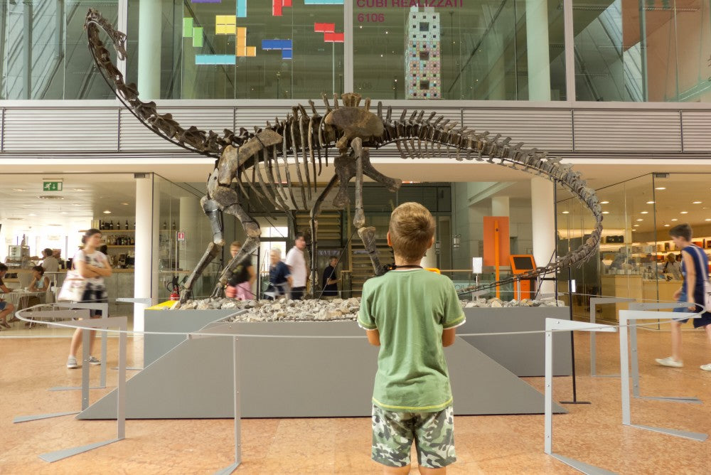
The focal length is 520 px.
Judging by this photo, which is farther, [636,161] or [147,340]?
[636,161]

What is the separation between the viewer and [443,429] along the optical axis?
1.94m

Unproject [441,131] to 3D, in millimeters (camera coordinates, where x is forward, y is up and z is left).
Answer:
(6188, 1248, -1013)

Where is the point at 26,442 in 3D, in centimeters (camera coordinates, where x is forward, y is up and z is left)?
(389, -152, 244)

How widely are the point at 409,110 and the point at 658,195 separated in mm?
6105

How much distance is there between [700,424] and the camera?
425 centimetres

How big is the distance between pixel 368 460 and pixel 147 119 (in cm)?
443

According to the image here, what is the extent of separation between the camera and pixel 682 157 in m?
9.71

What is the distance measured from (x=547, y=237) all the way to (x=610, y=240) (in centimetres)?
148

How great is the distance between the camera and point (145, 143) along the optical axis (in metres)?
9.34

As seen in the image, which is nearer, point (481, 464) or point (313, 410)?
point (481, 464)

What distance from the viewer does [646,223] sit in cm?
1041

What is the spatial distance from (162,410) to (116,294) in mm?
9883

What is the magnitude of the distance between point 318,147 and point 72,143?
5.54 m

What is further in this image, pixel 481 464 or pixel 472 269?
pixel 472 269

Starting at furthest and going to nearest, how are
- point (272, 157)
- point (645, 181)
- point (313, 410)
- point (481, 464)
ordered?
1. point (645, 181)
2. point (272, 157)
3. point (313, 410)
4. point (481, 464)

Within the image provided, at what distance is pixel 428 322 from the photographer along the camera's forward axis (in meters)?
1.94

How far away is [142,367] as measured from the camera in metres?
6.73

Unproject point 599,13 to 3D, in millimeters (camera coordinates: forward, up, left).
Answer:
(10336, 4431, -4824)

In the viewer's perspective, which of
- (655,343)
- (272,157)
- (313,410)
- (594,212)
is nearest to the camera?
(313,410)

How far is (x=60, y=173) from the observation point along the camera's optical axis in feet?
32.6

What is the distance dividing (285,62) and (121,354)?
747cm

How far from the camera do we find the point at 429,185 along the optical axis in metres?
13.3
